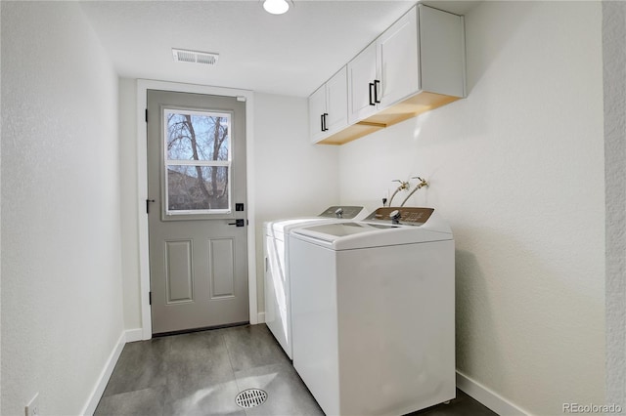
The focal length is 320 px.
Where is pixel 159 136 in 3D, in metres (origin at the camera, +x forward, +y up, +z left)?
(2.82, 0.64, 1.37)

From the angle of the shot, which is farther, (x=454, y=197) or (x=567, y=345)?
(x=454, y=197)

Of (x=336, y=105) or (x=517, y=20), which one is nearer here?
(x=517, y=20)

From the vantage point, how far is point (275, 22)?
1.94m

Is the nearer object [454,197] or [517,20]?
[517,20]

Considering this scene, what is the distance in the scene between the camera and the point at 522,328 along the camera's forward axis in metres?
1.59

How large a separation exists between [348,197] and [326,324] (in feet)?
5.91

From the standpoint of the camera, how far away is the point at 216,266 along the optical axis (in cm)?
297

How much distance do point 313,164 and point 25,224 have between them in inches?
97.7

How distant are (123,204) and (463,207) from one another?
266 centimetres

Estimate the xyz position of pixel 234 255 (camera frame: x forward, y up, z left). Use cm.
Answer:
(303, -46, 76)

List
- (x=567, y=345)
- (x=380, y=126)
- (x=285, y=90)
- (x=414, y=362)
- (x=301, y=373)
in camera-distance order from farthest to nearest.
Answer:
1. (x=285, y=90)
2. (x=380, y=126)
3. (x=301, y=373)
4. (x=414, y=362)
5. (x=567, y=345)

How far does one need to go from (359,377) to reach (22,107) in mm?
1788

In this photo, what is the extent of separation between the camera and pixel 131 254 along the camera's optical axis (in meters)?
2.74

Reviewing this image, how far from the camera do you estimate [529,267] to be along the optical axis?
1552 mm

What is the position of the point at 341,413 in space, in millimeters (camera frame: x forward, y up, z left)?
(1501, -981, -137)

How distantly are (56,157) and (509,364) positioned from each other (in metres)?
2.44

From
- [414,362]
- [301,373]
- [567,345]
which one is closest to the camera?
[567,345]

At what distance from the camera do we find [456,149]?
193 cm

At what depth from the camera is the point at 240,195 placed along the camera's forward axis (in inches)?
120

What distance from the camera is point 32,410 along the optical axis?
112 cm

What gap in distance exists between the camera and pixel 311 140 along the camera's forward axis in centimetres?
327

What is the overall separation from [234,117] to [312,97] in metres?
0.81
